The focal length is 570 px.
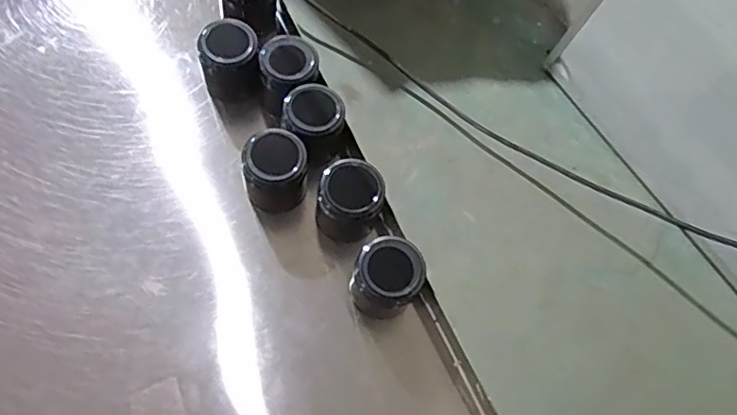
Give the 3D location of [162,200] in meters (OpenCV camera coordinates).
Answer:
(-0.223, -0.007, 0.603)

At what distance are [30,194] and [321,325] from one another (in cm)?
34.4

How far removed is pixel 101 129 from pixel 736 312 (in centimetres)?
140.5

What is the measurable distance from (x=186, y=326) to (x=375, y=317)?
19.0 cm

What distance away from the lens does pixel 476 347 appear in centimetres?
133.6

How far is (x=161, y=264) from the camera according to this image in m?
0.579

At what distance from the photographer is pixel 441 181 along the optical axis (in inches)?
56.34

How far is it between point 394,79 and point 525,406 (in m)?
0.868

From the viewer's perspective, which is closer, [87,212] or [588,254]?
[87,212]

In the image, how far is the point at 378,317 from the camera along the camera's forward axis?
0.584 metres

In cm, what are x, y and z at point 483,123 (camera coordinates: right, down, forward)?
(31.5, -23.2, 158.1)

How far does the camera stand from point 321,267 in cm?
59.8

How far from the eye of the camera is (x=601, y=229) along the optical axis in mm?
1402

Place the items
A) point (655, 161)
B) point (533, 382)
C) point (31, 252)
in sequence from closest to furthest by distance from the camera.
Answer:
point (31, 252)
point (533, 382)
point (655, 161)

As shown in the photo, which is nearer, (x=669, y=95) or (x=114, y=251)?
(x=114, y=251)

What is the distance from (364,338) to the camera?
1.879ft

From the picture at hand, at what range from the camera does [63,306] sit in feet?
1.812

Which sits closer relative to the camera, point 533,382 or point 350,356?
point 350,356

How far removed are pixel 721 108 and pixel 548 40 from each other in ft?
1.583

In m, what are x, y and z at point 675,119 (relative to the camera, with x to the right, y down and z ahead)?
(0.721, -0.207, 1.372)

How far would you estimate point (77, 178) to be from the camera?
23.69 inches

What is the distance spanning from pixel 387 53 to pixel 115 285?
1.133 metres

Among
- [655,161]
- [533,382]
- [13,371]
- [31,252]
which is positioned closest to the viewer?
[13,371]
